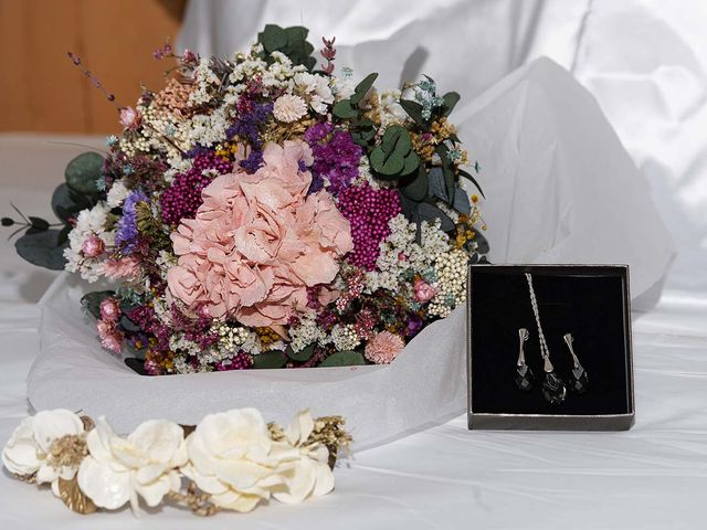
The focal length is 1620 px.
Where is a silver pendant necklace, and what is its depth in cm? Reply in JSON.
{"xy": [550, 377], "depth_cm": 88.5}
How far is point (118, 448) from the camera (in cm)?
77.1
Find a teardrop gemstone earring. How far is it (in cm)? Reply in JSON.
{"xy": [521, 364], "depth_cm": 88.6}
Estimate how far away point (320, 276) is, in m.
0.902
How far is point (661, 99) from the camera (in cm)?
123.7
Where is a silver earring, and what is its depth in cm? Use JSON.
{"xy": [577, 369], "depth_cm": 88.9}
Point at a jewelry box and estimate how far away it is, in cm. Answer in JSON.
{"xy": [550, 348], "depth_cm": 89.5}
